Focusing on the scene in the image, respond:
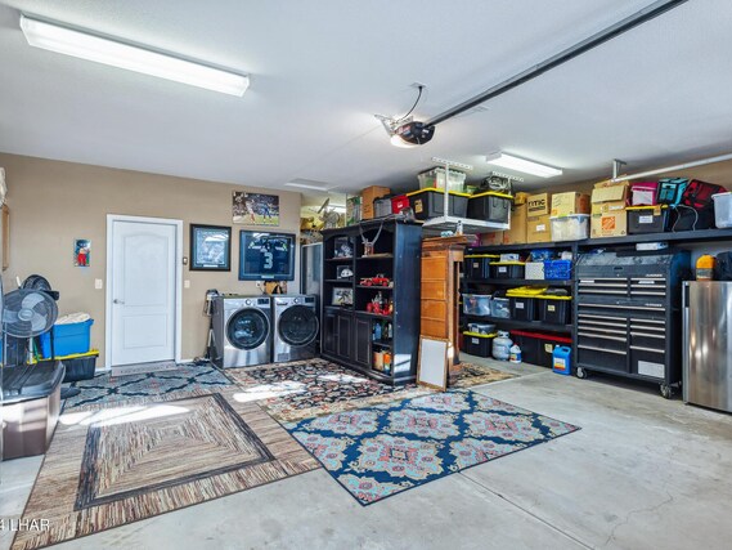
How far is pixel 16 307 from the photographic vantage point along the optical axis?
3248 mm

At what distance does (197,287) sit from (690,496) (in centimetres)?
588

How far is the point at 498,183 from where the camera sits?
559 cm

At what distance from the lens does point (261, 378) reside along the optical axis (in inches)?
196

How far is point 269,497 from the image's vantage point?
7.65 ft

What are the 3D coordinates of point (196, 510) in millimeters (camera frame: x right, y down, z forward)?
(-936, 1299, 2205)

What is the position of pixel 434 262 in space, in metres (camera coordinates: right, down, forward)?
(0.81, -0.15, 4.74)

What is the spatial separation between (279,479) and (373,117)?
3035 mm

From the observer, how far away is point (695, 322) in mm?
4081

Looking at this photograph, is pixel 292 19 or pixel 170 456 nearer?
pixel 292 19

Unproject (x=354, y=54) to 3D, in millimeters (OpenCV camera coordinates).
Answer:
(-76, -1452, 2632)

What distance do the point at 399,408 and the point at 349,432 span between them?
29.4 inches

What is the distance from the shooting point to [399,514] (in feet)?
7.14

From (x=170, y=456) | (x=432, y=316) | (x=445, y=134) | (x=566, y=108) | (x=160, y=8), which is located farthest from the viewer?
(x=432, y=316)

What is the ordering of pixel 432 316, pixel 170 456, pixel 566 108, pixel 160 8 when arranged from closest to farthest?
pixel 160 8, pixel 170 456, pixel 566 108, pixel 432 316

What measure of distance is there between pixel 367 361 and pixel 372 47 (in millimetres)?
3575

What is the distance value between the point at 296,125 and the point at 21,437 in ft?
10.8

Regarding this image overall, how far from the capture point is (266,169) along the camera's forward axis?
17.8 ft

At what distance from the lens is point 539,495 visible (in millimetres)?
2370

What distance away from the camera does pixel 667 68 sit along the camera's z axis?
2.74 m

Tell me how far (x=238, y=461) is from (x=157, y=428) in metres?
1.04

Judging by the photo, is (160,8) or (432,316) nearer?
(160,8)
